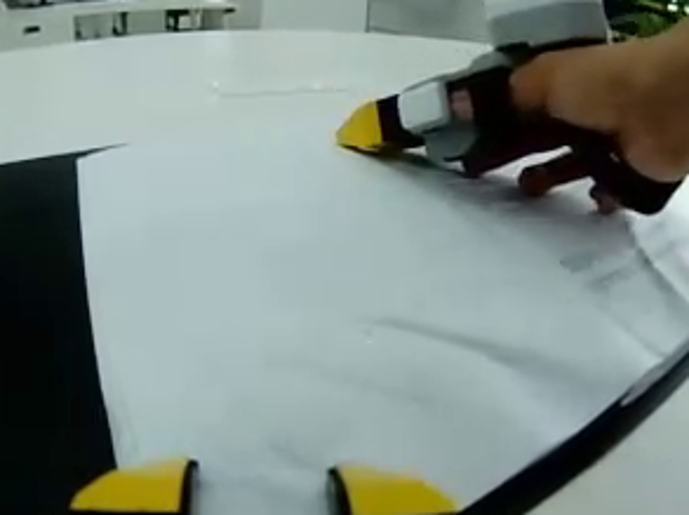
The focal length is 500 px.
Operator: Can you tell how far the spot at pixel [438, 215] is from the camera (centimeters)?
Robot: 25.0 centimeters
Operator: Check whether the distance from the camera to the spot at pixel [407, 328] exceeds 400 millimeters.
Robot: nope
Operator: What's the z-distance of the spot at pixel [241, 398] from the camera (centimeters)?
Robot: 14.2 centimeters
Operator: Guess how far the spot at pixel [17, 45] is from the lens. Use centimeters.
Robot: 166.7 centimeters
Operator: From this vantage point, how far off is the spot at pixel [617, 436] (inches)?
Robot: 5.7 inches
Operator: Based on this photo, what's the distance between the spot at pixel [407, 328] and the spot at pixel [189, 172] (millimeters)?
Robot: 169 millimeters
